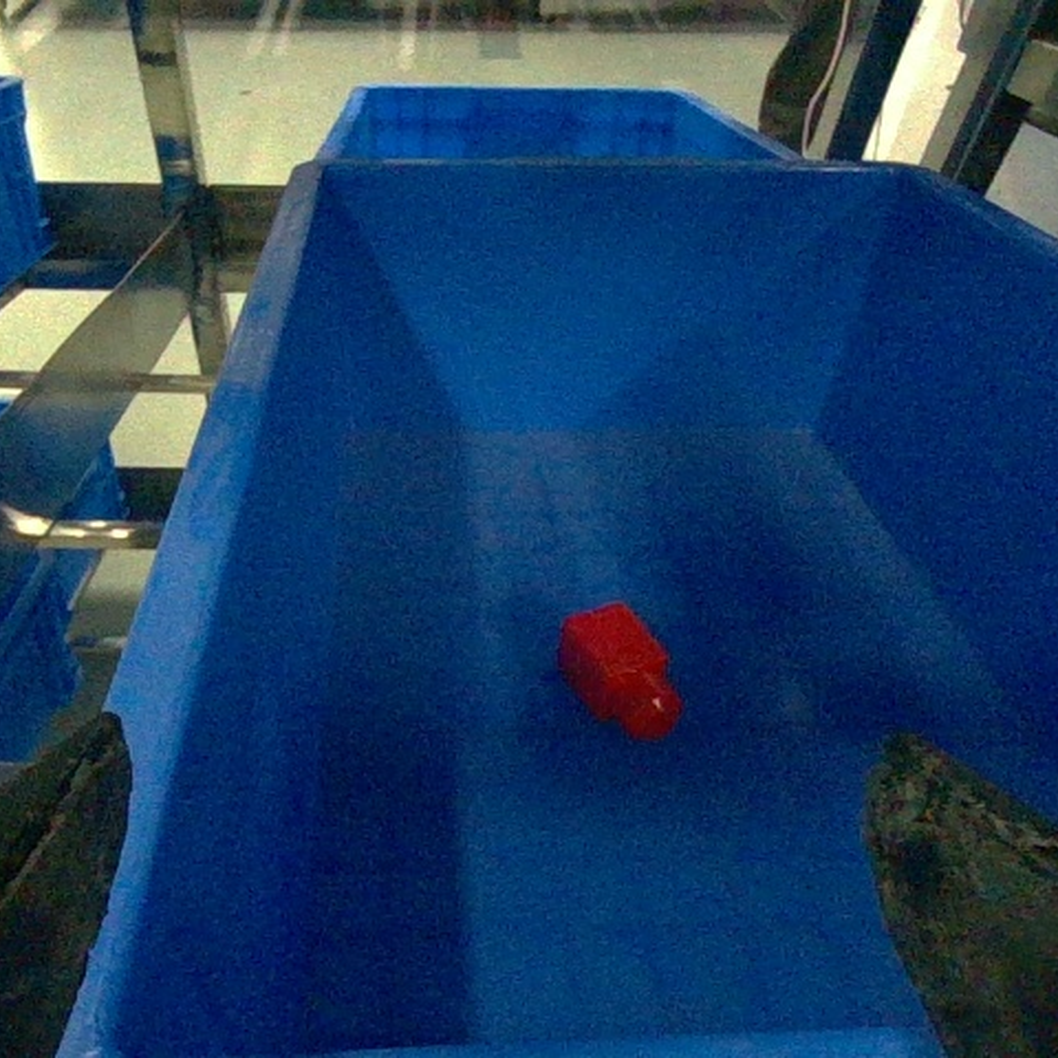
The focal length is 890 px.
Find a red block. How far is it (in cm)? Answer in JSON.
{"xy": [618, 668], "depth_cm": 36.8}
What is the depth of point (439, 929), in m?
0.32
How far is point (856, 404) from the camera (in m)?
0.54
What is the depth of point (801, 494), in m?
0.53
